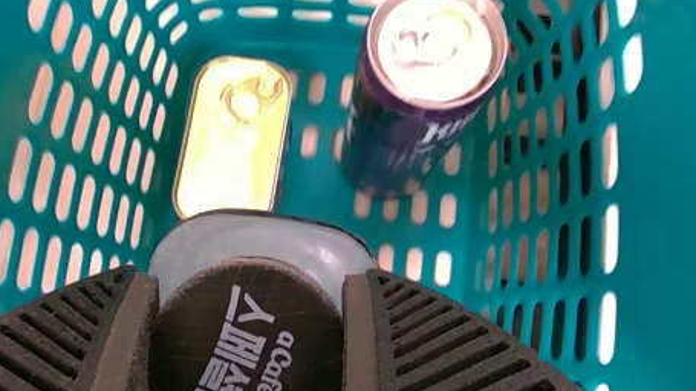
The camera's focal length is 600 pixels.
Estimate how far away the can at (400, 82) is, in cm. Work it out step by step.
True span ~ 5.1 cm
Endpoints: (355, 73), (482, 101)
Apparent span = sqrt((482 - 355)**2 + (101 - 73)**2) = 130 px
Depth = focal length * true span / apparent span = 600 * 5.1 / 130 = 23.5 cm
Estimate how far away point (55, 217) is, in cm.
26.5
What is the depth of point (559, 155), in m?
0.275
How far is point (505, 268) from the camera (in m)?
0.316
